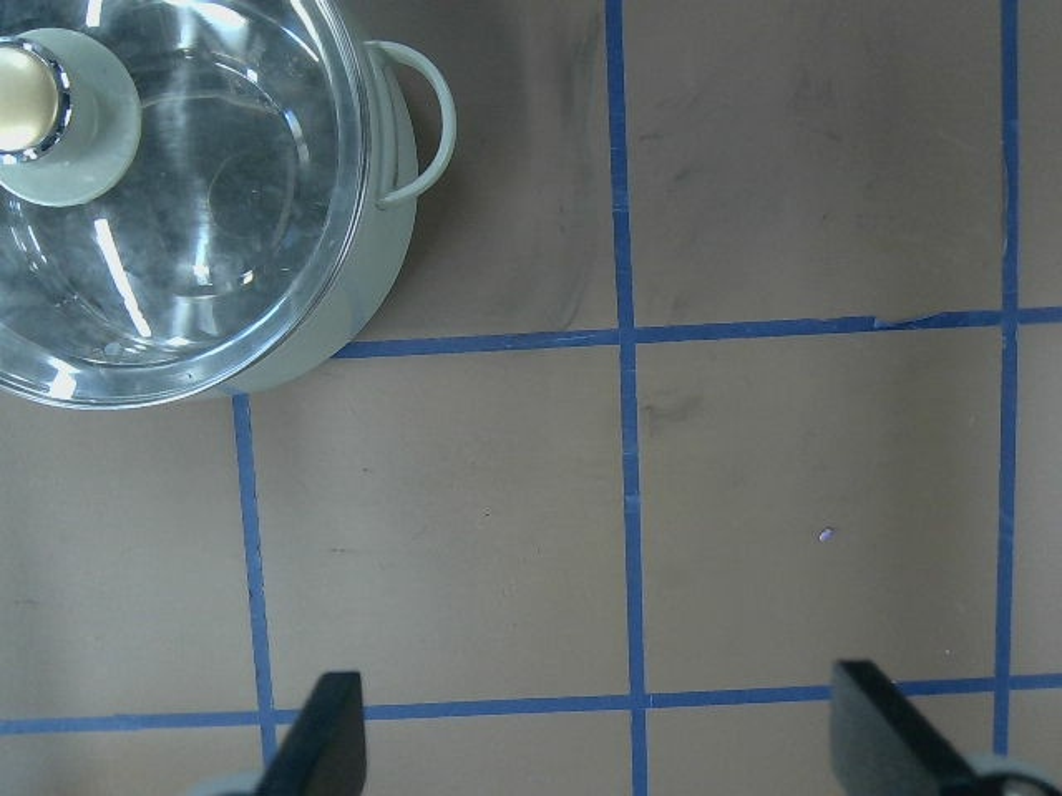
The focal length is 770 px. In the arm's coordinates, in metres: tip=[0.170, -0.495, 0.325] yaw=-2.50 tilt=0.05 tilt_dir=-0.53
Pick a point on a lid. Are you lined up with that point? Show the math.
Lid: pixel (185, 199)
Spot straight below the gripper: (565, 463)
Error right in the picture ≈ -0.174 m
Error up in the picture ≈ 0.144 m
Picture right, in the arm's axes = (cos(yaw), sin(yaw)) = (cos(-2.50), sin(-2.50)) = (-0.801, -0.598)
Picture up, in the arm's axes = (-sin(yaw), cos(yaw)) = (0.598, -0.801)
Move = error right × picture right + error up × picture up = -0.174 × (-0.801, -0.598) + 0.144 × (0.598, -0.801) = (0.225, -0.011) m
Target = tip + move = (0.170, -0.495) + (0.225, -0.011) = (0.395, -0.506) m
Distance to move = √(0.225² + (-0.011)²) = 0.225 m
Lined up (within 0.02 m)? 0.225 ≥ 0.02, so no
